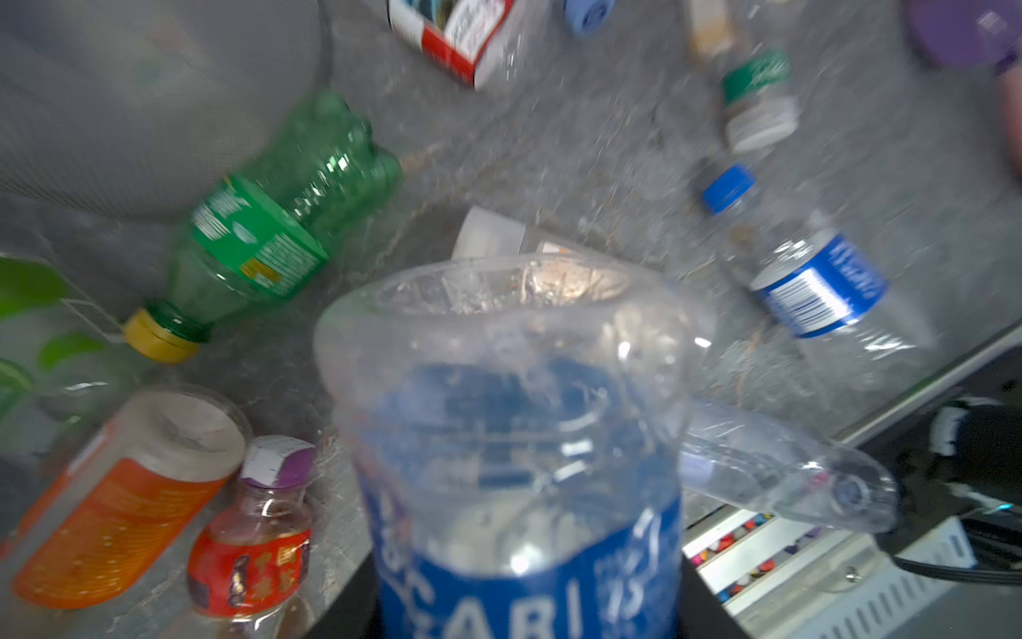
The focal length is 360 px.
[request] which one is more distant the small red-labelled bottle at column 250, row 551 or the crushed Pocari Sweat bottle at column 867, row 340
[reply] crushed Pocari Sweat bottle
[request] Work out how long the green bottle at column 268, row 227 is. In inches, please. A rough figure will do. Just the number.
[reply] 6
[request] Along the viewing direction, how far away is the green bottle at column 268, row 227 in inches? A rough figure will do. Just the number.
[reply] 7
